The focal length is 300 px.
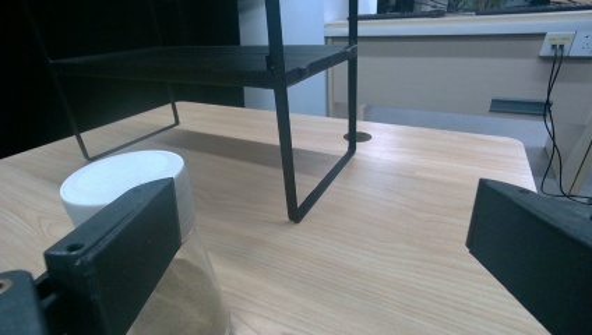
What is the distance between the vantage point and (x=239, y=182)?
0.445 metres

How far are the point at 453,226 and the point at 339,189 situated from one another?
0.465ft

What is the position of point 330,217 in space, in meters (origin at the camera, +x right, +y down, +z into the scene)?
(0.041, 0.058, 0.355)

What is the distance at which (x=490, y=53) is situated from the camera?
1253 millimetres

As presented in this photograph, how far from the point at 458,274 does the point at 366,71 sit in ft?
4.709

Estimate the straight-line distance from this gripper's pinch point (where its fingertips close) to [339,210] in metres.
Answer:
0.261

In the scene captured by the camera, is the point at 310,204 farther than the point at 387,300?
Yes

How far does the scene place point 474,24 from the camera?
1.227m

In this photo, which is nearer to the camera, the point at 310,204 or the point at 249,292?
the point at 249,292

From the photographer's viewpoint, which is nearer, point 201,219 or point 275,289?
point 275,289

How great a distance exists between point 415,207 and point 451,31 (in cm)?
122.2

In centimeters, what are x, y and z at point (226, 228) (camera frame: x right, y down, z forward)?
(-7.9, 7.0, 34.8)

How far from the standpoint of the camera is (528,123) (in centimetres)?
131.4

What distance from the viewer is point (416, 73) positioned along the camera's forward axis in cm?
144.0

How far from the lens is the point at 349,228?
33.5cm

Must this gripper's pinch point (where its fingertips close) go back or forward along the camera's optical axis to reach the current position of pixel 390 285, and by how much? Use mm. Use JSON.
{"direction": "forward", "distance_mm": 149}

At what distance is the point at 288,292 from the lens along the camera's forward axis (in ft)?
0.856

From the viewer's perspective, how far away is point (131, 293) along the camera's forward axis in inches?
2.74

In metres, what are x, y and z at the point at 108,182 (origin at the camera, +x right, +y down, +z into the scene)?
(-0.058, 0.005, 0.093)

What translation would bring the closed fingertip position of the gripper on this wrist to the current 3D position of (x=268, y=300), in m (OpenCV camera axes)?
(-0.031, 0.105, 0.142)

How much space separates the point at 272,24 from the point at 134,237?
168mm

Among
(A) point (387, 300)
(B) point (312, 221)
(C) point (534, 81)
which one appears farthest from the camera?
(C) point (534, 81)

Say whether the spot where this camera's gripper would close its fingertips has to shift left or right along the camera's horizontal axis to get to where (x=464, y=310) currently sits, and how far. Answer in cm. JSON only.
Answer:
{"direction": "right", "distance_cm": 12.2}

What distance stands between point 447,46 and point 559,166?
712 millimetres

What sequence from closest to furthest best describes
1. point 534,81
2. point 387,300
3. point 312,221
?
point 387,300 → point 312,221 → point 534,81

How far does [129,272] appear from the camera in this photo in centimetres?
6.9

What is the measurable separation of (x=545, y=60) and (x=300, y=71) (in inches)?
55.00
